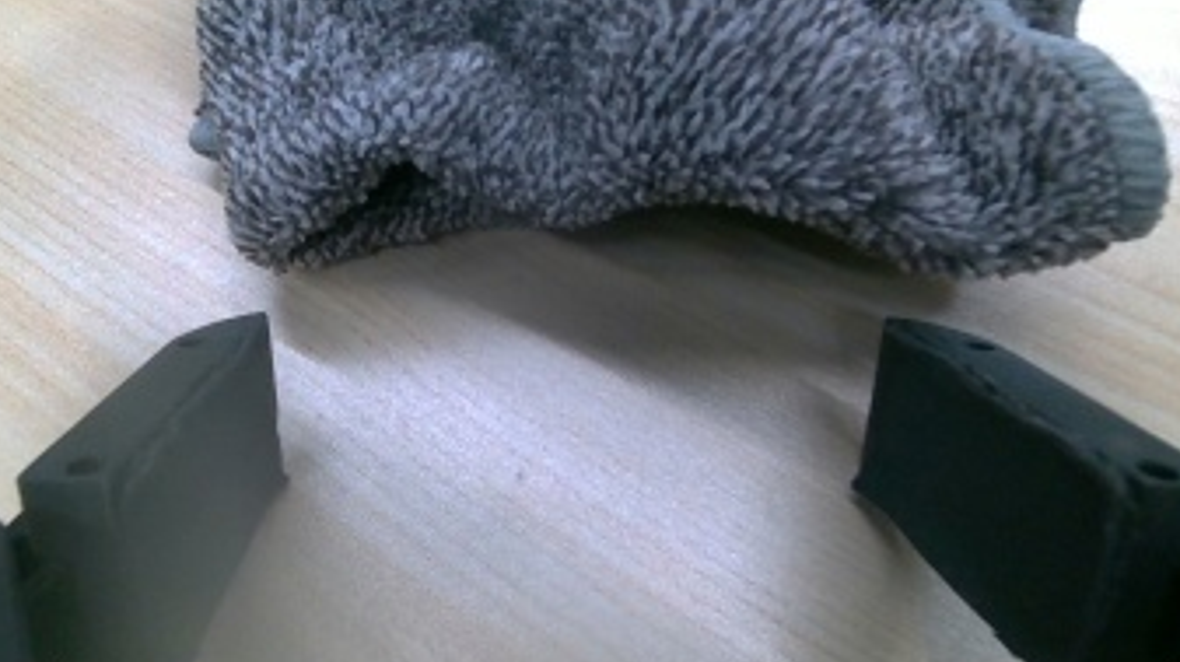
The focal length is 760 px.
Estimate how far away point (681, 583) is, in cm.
9.7
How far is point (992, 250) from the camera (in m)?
0.092
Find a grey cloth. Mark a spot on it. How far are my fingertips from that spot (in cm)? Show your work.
Where the fingertips would meet: at (563, 358), depth ≈ 11.2 cm
Grey cloth: at (674, 68), depth ≈ 8.8 cm
Ahead = object depth - fingertip depth = 8.8 - 11.2 = -2.4 cm
Right of the fingertips ≈ 1.1 cm
Down from the fingertips ≈ -3.5 cm
Total distance = sqrt(ahead^2 + right^2 + down^2) = sqrt((-2.4)^2 + 1.1^2 + (-3.5)^2) = 4.4 cm
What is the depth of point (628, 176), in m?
0.094
